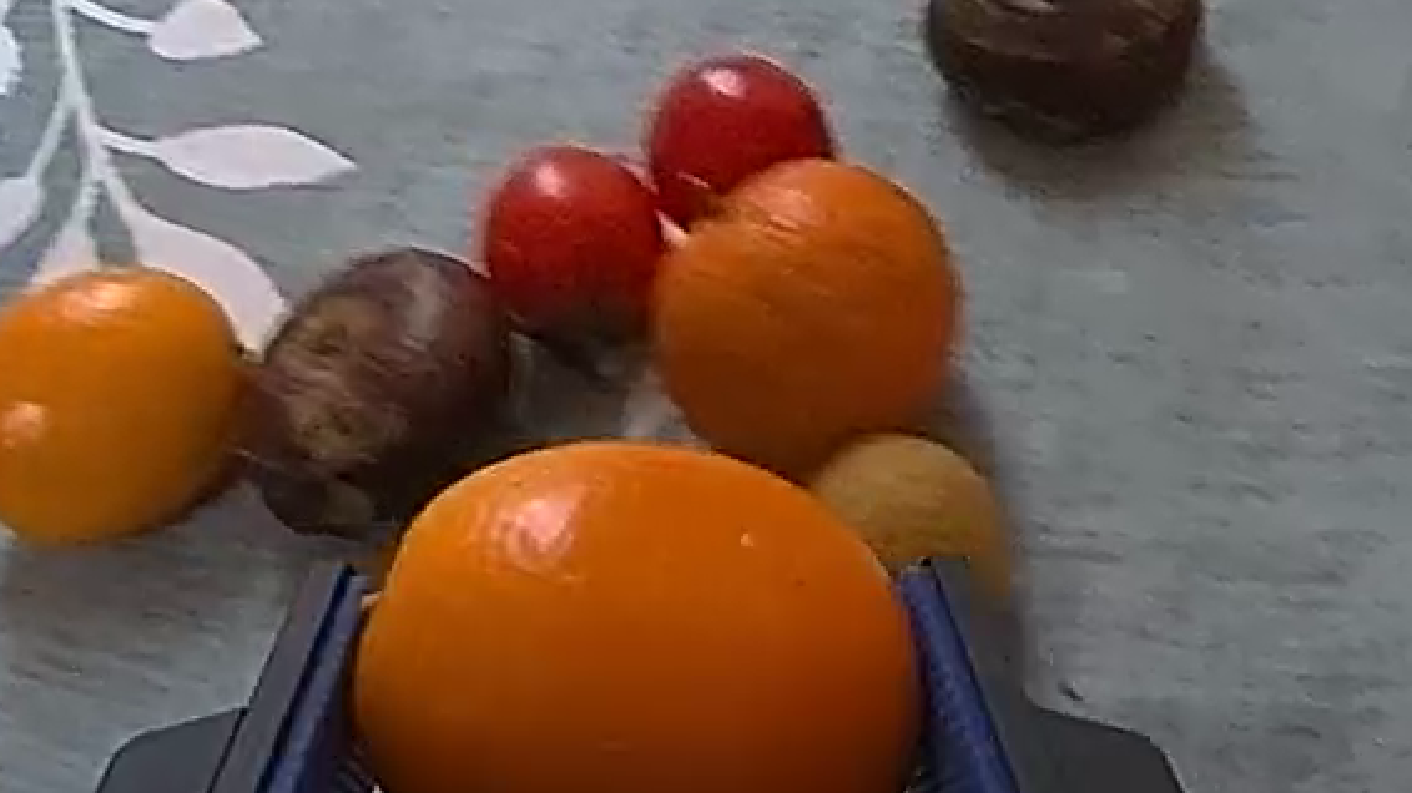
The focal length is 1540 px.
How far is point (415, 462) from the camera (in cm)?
19.1
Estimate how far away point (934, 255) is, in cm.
18.4
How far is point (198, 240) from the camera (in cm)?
25.5
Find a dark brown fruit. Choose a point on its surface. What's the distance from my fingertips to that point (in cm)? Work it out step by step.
Where the fingertips would meet: at (651, 630), depth ≈ 12.9 cm
Dark brown fruit: at (380, 375), depth ≈ 19.5 cm
Forward = object depth − fingertip depth = 19.5 − 12.9 = 6.6 cm
Right of the fingertips ≈ -3.4 cm
Down from the fingertips ≈ -1.5 cm
Straight-line distance = √(forward² + right² + down²) = √(6.6² + (-3.4)² + (-1.5)²) = 7.6 cm
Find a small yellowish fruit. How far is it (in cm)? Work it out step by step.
Pixel: (914, 495)
Edges: (858, 441), (1011, 595)
Size in pixels = √((1011 − 858)² + (595 − 441)²) = 217 px
Real size ≈ 2.5 cm
Depth = focal length × real size / size in pixels = 1540 × 2.5 / 217 = 17.7 cm
